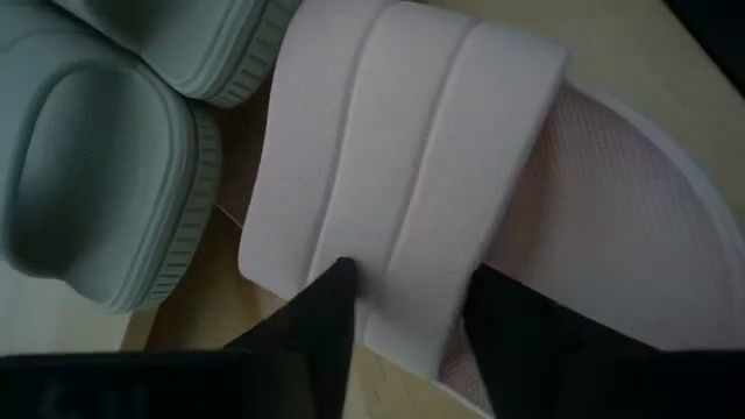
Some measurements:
Imagine looking back at the camera from the far side of the scene. Would the grey slide at pixel (110, 153) be on your right or left compared to the pale pink slide at pixel (448, 162)?
=> right
Measuring each object's horizontal distance from the right edge of the image, which is closer, the grey slide at pixel (110, 153) or the pale pink slide at pixel (448, 162)?
=> the pale pink slide
